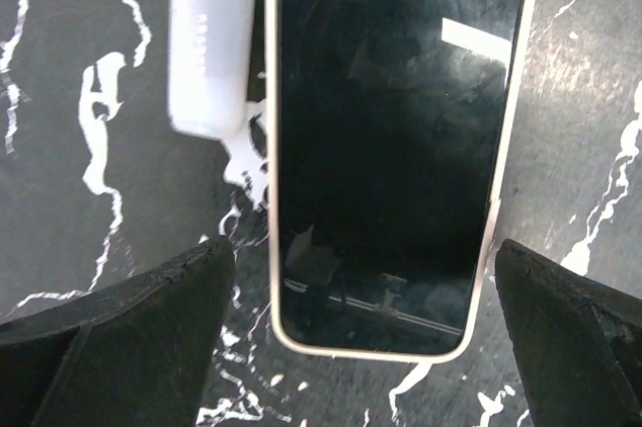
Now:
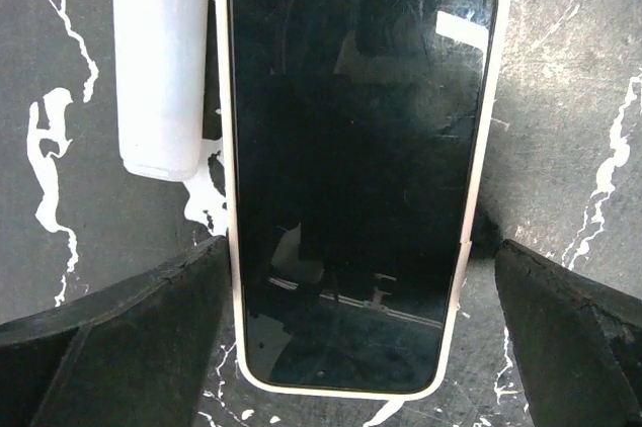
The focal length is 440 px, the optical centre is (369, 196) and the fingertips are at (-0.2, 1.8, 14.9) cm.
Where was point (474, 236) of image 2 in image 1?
[502, 200]
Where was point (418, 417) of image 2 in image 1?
[443, 385]
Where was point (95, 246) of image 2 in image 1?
[139, 207]
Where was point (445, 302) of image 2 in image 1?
[467, 280]
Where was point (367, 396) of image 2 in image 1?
[395, 358]
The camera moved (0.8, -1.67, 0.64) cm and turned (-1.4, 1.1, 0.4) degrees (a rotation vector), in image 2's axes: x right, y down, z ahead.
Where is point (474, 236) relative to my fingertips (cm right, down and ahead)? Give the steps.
Match in image 1: (502, 200)
Lens distortion: small
Corrected for the turn = (502, 200) rotated by (1.4, -1.1, -0.4) degrees = (493, 188)
Parallax in y = 188 − 236 = -48 px
Pixels from centre = 188 − 196 = -8 px
Depth = (focal length × move down − pixels from centre × move ahead) / parallax = (440 × (-1.67) − (-8) × 0.64) / (-48) = (-734.8 − (-5.12)) / (-48) = -729.68 / (-48) = 15.2 cm
Right of the camera = (x − centre x) × depth / focal length = (474 − 369) × 15.2 / 440 = 3.6 cm
Down from the camera = (y − centre y) × depth / focal length = (236 − 196) × 15.2 / 440 = 1.4 cm
From the fingertips = (right, down, depth) − fingertips = (3.6, 1.4, 15.2) − (-0.2, 1.8, 14.9) = (3.8, -0.4, 0.3) cm
Between the fingers? maybe
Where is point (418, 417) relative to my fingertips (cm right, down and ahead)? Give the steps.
Match in image 1: (443, 385)
Lens distortion: small
Corrected for the turn = (443, 385) rotated by (1.4, -1.1, -0.4) degrees = (435, 371)
Parallax in y = 371 − 417 = -46 px
Pixels from centre = 371 − 196 = 175 px
Depth = (focal length × move down − pixels from centre × move ahead) / parallax = (440 × (-1.67) − 175 × 0.64) / (-46) = (-734.8 − 112) / (-46) = -846.8 / (-46) = 18.4 cm
Right of the camera = (x − centre x) × depth / focal length = (418 − 369) × 18.4 / 440 = 2.0 cm
Down from the camera = (y − centre y) × depth / focal length = (417 − 196) × 18.4 / 440 = 9.2 cm
From the fingertips = (right, down, depth) − fingertips = (2.0, 9.2, 18.4) − (-0.2, 1.8, 14.9) = (2.2, 7.4, 3.5) cm
Between the fingers? no
